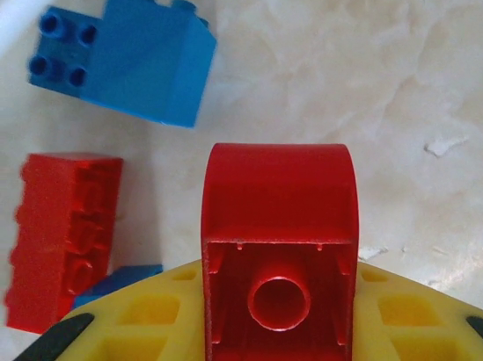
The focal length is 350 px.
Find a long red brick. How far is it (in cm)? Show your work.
Position in the image: (62, 238)
Edges: (16, 237), (110, 249)
Size in pixels = √((110 - 16)² + (249 - 237)²) = 95 px
True size ≈ 3.5 cm
Distance from the camera = focal length × true size / size in pixels = 350 × 3.5 / 95 = 12.9 cm
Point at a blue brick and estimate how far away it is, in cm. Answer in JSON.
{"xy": [132, 58], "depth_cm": 11.6}
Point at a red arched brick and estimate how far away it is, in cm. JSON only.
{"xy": [280, 229], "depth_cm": 7.0}
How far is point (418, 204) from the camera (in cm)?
14.0
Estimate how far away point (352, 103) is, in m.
0.14
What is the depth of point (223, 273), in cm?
7.4
